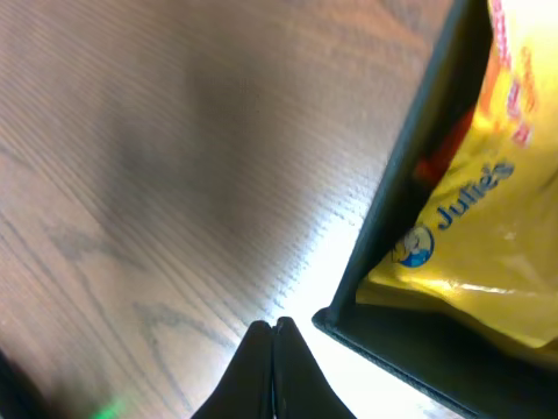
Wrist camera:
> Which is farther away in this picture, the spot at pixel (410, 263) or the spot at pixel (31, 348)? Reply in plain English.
Depth comparison of the spot at pixel (410, 263) and the spot at pixel (31, 348): the farther is the spot at pixel (31, 348).
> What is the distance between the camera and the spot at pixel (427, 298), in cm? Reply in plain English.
The spot at pixel (427, 298) lies at roughly 11.7 cm from the camera.
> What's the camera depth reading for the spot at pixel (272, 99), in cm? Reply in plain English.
The distance from the camera to the spot at pixel (272, 99) is 19.2 cm.
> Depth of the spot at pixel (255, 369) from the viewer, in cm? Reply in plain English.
From the viewpoint of this photo, the spot at pixel (255, 369) is 6.8 cm away.
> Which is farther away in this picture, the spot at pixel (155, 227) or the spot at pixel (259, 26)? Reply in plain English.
Of the spot at pixel (155, 227) and the spot at pixel (259, 26), the more remote from the camera is the spot at pixel (155, 227).
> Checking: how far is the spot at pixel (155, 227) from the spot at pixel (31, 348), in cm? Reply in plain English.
The direct distance between the spot at pixel (155, 227) and the spot at pixel (31, 348) works out to 20.8 cm.
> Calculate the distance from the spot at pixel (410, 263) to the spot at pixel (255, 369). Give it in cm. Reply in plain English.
The straight-line distance between the spot at pixel (410, 263) and the spot at pixel (255, 369) is 5.6 cm.
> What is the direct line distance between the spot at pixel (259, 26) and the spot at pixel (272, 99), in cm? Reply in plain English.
A straight line from the spot at pixel (259, 26) to the spot at pixel (272, 99) would be 3.8 cm long.
